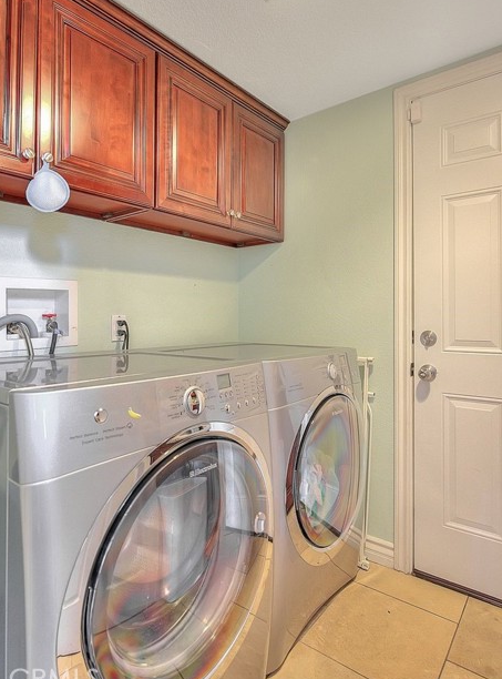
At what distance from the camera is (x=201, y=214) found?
1770mm

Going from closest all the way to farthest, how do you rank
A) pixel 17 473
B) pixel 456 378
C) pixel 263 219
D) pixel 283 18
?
pixel 17 473
pixel 283 18
pixel 456 378
pixel 263 219

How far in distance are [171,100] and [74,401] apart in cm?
136

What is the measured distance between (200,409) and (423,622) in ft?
4.42

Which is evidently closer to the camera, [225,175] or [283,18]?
[283,18]

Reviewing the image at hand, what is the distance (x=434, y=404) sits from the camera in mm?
1850

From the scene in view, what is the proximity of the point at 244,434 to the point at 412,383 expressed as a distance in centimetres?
109

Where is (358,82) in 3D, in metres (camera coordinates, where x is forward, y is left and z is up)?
(1.89, -0.50, 1.20)

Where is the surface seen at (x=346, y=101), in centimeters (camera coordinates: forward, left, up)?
(205, -48, 121)

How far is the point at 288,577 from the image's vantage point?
4.47 ft

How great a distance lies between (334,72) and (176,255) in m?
1.11

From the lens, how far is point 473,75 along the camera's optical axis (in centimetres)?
171

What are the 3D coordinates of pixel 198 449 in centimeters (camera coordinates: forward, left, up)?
(104, 13, -28)

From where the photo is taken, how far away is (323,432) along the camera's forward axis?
1.56 m

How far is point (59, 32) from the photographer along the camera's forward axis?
1265 millimetres

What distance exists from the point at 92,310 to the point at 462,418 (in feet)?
5.53

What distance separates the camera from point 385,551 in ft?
6.43

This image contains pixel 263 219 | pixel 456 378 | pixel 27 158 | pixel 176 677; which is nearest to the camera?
pixel 176 677

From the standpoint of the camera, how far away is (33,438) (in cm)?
74

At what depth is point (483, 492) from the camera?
5.66ft

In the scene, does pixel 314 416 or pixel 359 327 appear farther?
pixel 359 327

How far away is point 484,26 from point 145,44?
1.29 meters

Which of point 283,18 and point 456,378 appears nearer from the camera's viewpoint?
point 283,18
